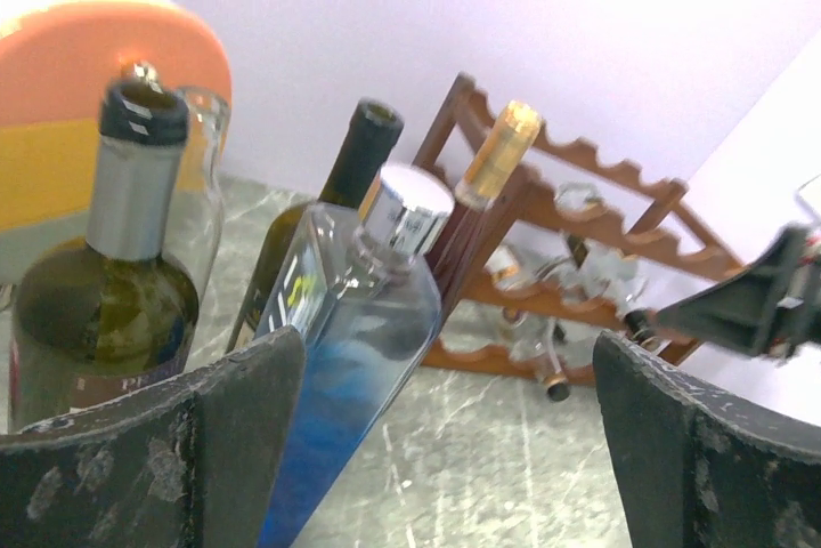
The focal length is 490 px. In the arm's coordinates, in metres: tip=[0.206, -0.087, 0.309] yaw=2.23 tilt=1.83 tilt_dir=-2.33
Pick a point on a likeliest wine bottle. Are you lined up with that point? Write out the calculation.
Likeliest wine bottle: at (107, 303)
Going straight down, the gripper lands: below the image
Gap right in the image ≈ -0.115 m
Gap up in the image ≈ 0.055 m
Image right, in the arm's axes = (cos(yaw), sin(yaw)) = (cos(2.23), sin(2.23)) = (-0.612, 0.790)
Image up, in the arm's axes = (-sin(yaw), cos(yaw)) = (-0.790, -0.612)
Move = gap right * image right + gap up * image up = -0.115 * (-0.612, 0.790) + 0.055 * (-0.790, -0.612) = (0.027, -0.125) m
Goal = tip + move = (0.206, -0.087) + (0.027, -0.125) = (0.233, -0.212) m
Distance to move = sqrt(0.027^2 + (-0.125)^2) = 0.128 m
Lined up (within 0.02 m)? 0.128 >= 0.02, so no
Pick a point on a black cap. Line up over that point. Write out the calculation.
Black cap: at (144, 113)
Going straight down, the gripper lands: below the image
Gap right in the image ≈ -0.120 m
Gap up in the image ≈ 0.062 m
Image right, in the arm's axes = (cos(yaw), sin(yaw)) = (cos(2.23), sin(2.23)) = (-0.612, 0.790)
Image up, in the arm's axes = (-sin(yaw), cos(yaw)) = (-0.790, -0.612)
Move = gap right * image right + gap up * image up = -0.120 * (-0.612, 0.790) + 0.062 * (-0.790, -0.612) = (0.024, -0.133) m
Goal = tip + move = (0.206, -0.087) + (0.024, -0.133) = (0.230, -0.220) m
Distance to move = sqrt(0.024^2 + (-0.133)^2) = 0.135 m
Already lined up (within 0.02 m)? 0.135 >= 0.02, so no
